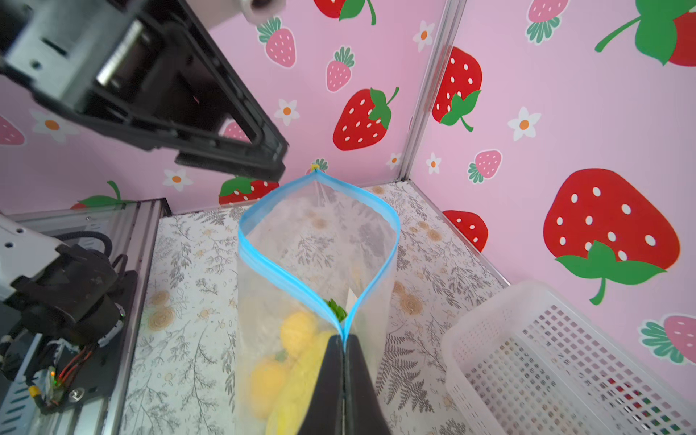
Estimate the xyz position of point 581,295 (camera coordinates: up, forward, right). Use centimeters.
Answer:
(-14.9, 46.2, 45.1)

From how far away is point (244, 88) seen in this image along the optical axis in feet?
0.392

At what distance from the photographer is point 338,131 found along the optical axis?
2.282ft

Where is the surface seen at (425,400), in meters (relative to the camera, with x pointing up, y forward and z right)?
(-0.272, 0.376, 0.126)

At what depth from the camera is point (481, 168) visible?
2.025ft

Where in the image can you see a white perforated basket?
[546,358]

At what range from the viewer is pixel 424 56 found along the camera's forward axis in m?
0.664

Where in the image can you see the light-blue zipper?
(264, 259)

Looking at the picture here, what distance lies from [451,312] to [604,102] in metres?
0.427

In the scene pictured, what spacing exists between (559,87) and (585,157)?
0.429 ft

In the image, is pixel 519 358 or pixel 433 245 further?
pixel 433 245

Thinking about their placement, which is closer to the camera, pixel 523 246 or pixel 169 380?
pixel 169 380

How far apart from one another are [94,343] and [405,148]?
2.747 ft

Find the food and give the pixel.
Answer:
[297,331]

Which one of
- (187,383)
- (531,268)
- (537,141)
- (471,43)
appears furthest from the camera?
(471,43)

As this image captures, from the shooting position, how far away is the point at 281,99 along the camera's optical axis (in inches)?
23.06

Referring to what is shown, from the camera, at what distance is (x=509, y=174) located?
0.556 metres

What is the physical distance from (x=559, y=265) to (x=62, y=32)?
690 mm

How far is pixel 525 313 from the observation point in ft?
1.466

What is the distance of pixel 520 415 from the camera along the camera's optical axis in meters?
0.374
